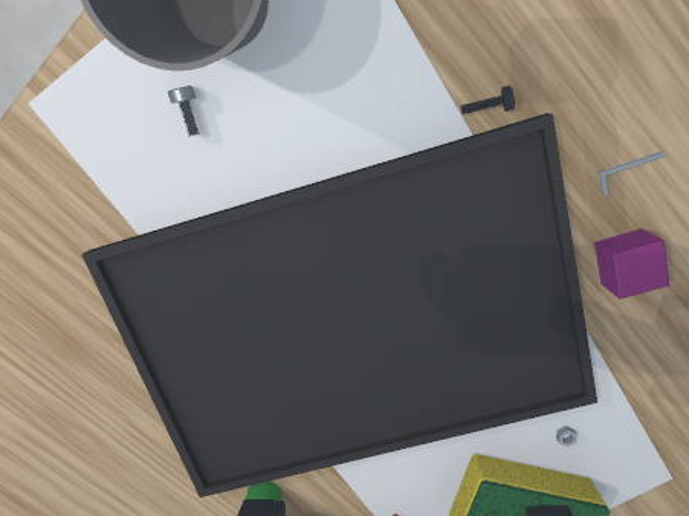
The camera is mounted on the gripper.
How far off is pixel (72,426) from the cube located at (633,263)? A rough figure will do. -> 417 millimetres
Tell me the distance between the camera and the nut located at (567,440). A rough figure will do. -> 413 millimetres
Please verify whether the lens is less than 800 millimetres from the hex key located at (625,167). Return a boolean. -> True
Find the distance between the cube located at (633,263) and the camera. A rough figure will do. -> 344 millimetres
